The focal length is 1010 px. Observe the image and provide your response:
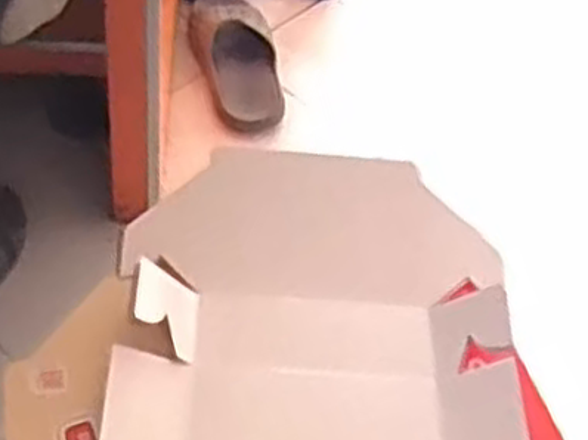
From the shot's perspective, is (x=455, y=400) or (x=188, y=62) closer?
(x=455, y=400)

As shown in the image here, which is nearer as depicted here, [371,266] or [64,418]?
[64,418]

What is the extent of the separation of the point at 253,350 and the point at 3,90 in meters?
0.58

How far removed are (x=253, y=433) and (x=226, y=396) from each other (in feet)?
0.10

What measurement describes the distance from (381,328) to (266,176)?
0.14m

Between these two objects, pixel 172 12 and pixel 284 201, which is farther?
pixel 172 12

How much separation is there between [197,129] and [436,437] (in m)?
0.76

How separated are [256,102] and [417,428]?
0.77 metres

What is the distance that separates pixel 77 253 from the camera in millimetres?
1186

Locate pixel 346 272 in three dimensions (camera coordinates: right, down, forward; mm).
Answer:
(37, 37, 730)

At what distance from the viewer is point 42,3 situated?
777 mm

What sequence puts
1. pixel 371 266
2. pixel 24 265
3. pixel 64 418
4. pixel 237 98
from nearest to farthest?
pixel 64 418 → pixel 371 266 → pixel 24 265 → pixel 237 98

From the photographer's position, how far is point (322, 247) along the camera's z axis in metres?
0.74

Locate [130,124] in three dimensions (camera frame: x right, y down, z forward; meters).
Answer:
(-0.176, -0.103, 1.079)

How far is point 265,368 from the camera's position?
69.0 cm

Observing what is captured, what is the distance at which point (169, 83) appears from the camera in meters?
1.41

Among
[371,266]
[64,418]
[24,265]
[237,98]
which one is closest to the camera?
[64,418]

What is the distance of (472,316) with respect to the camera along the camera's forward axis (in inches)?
27.77

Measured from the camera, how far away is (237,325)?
0.70 metres

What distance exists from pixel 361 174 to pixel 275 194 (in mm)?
69

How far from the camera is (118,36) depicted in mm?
999

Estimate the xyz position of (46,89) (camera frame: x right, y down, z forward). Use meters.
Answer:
(-0.283, -0.149, 1.136)

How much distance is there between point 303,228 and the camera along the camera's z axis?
74.1cm
